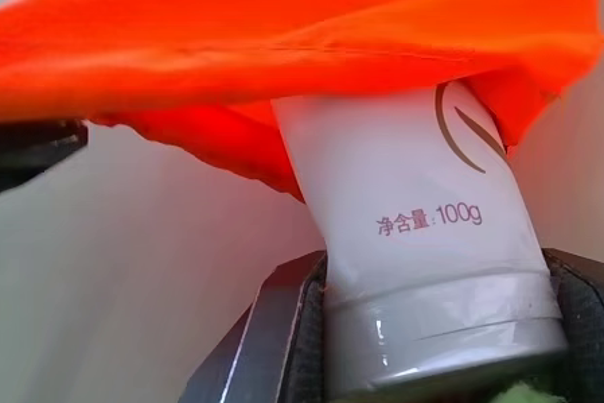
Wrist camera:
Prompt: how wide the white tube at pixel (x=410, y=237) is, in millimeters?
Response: roughly 34 millimeters

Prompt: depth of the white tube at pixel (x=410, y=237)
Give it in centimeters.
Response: roughly 8.1 centimeters

